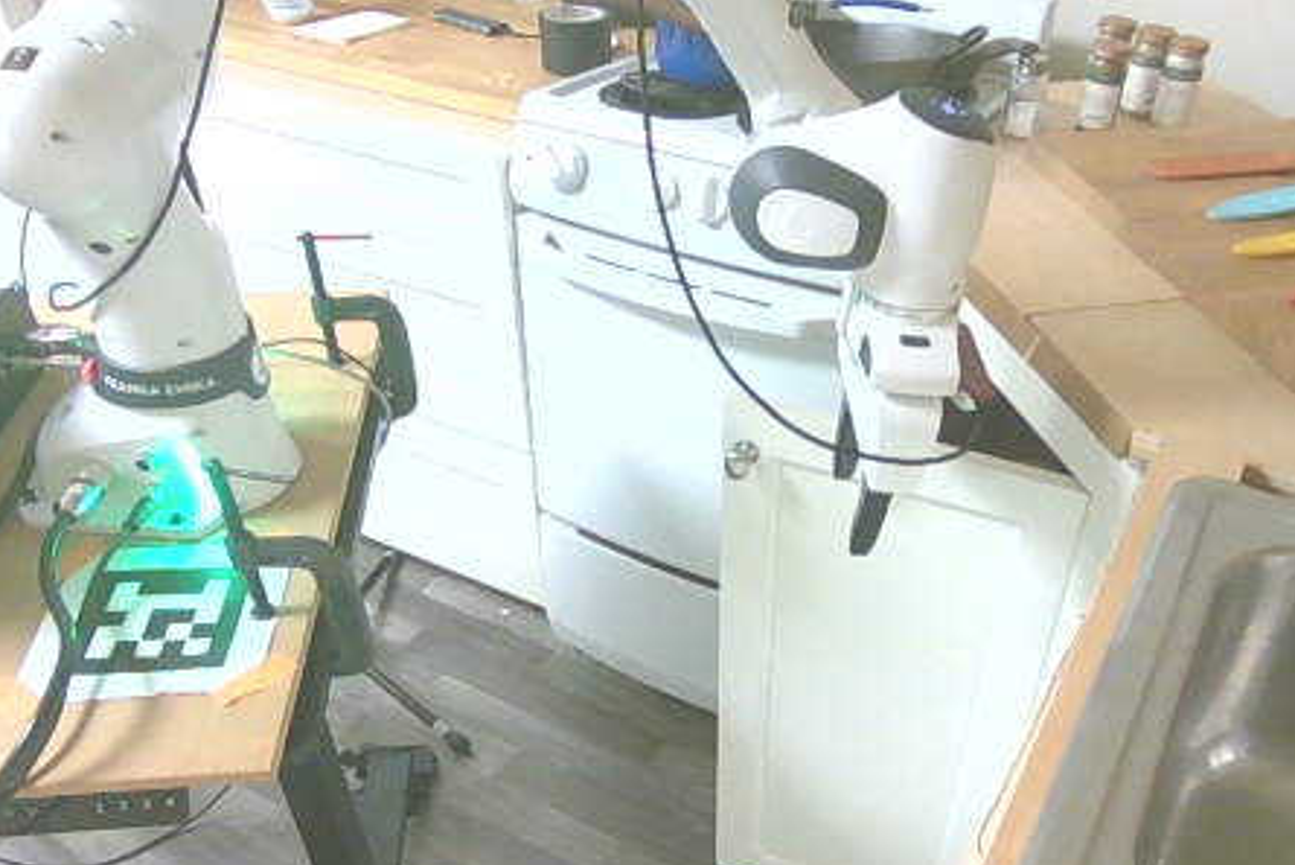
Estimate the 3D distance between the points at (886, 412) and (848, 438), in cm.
17.5
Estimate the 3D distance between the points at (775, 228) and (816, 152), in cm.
5.6
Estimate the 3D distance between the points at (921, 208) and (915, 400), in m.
0.131
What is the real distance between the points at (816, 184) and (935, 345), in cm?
14.2
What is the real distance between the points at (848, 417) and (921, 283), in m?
0.188
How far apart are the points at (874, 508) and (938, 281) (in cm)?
19.2
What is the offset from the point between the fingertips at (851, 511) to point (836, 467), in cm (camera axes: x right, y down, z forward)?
-1.1, -3.8, 2.1
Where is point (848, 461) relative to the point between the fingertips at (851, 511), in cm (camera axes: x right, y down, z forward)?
-0.1, -4.3, 1.8
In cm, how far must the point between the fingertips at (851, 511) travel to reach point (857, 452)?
5.2
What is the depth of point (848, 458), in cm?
98.9
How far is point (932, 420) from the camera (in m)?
0.806
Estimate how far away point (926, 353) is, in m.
0.799
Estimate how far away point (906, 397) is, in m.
0.804
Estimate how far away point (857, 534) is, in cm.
92.5
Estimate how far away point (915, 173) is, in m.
0.749
